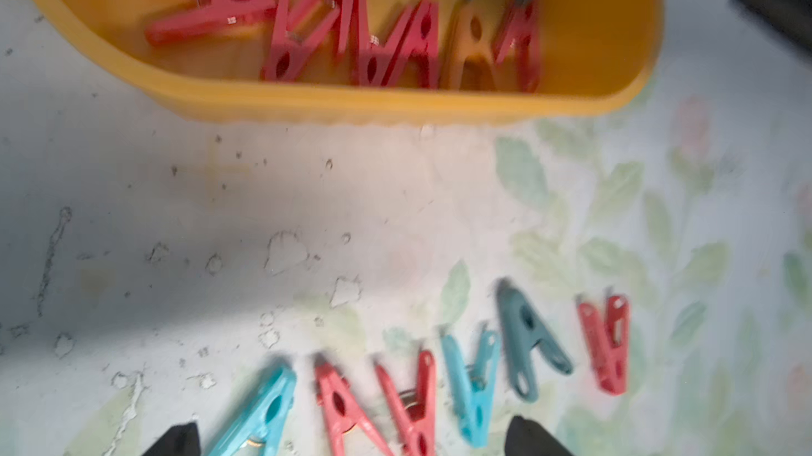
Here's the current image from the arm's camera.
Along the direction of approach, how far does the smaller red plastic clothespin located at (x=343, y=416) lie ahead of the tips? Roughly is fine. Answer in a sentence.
The smaller red plastic clothespin located at (x=343, y=416) is 0.05 metres ahead.
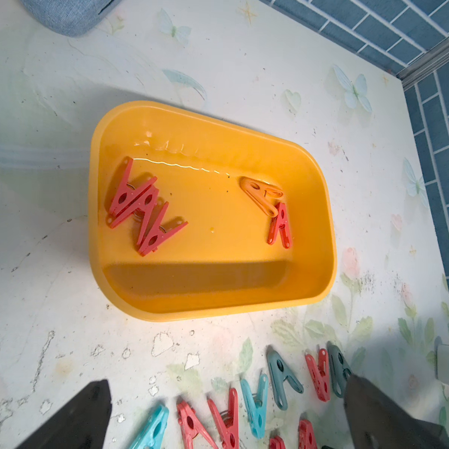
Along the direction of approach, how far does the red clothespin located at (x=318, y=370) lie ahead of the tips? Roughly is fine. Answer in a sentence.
The red clothespin located at (x=318, y=370) is 0.15 metres ahead.
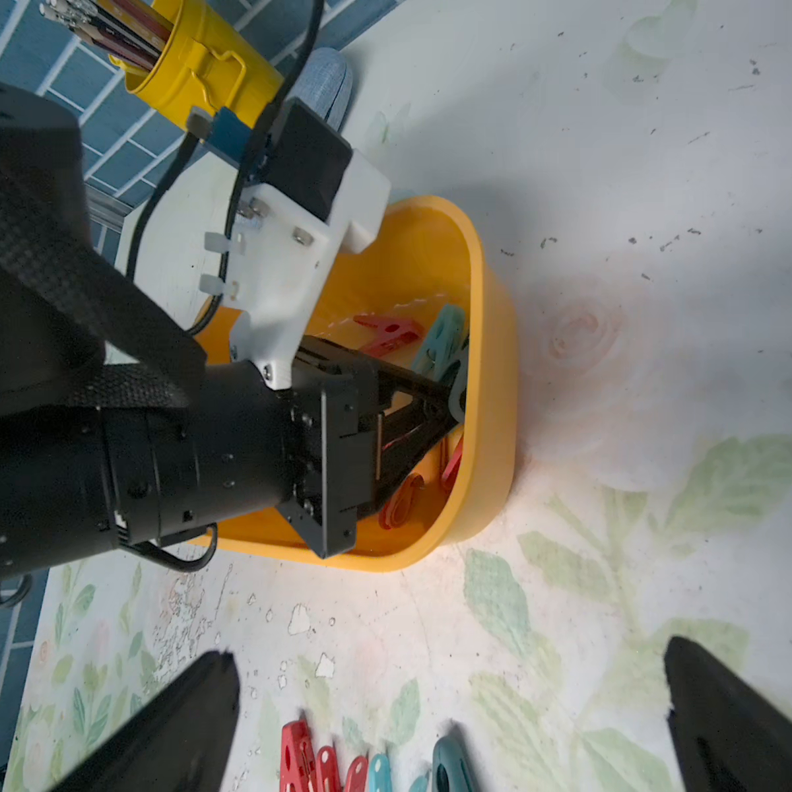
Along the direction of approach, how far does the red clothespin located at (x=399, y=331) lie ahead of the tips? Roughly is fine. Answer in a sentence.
The red clothespin located at (x=399, y=331) is 0.21 metres ahead.
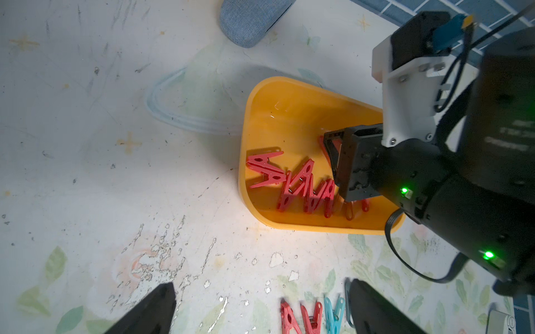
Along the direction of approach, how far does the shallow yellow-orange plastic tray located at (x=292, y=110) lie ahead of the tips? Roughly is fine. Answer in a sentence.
The shallow yellow-orange plastic tray is 0.22 metres ahead.
